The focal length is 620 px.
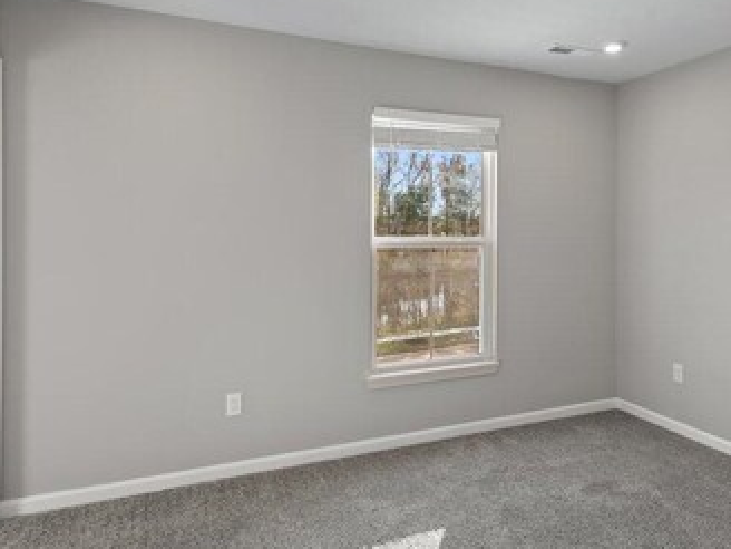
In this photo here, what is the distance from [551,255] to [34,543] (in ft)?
10.8

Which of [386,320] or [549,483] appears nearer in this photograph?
[549,483]

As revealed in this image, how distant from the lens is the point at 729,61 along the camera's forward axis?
3418 mm

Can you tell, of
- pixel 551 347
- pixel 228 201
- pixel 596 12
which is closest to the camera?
pixel 596 12

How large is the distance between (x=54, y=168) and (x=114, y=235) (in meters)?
0.42

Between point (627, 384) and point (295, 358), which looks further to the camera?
point (627, 384)

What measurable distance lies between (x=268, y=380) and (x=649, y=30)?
2.92 meters

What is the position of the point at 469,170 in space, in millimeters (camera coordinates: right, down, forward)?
(731, -721, 4118)

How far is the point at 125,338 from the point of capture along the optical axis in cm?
338

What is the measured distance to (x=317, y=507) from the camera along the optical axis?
317cm

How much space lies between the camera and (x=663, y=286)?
406cm

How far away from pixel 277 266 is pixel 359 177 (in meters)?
0.72

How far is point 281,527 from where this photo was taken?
299cm

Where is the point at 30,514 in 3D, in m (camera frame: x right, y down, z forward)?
(-1.55, 1.12, 3.27)

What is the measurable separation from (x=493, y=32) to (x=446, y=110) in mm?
683

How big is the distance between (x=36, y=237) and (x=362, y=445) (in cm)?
209

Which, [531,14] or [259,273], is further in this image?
[259,273]

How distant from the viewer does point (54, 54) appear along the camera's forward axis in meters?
3.15

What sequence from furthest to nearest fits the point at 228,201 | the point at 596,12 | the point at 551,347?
the point at 551,347, the point at 228,201, the point at 596,12

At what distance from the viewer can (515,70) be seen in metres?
4.09

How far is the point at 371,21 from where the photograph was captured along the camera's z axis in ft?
10.6

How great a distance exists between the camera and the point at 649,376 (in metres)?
4.21

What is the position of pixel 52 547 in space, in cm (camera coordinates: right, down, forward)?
(-130, 115, 293)
